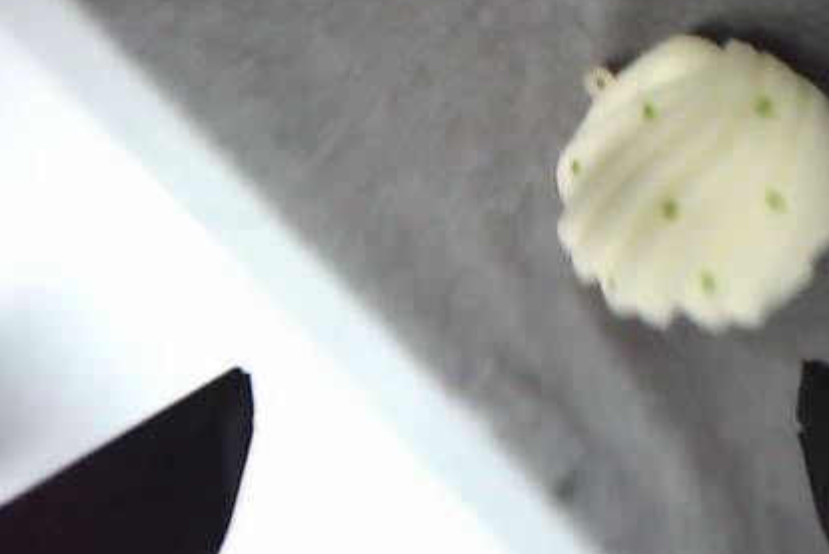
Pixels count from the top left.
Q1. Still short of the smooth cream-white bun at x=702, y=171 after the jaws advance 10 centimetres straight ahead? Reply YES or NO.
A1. NO

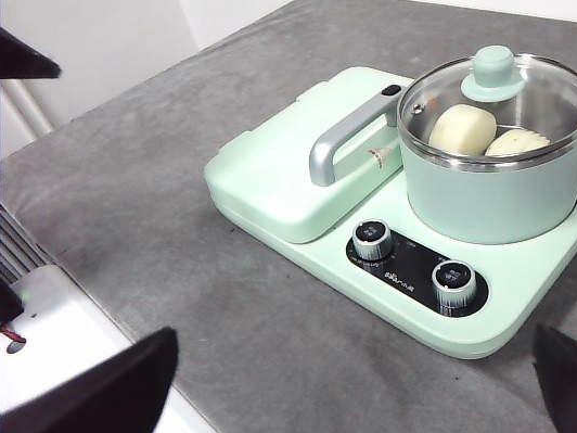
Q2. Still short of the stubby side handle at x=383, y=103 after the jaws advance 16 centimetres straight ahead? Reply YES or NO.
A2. YES

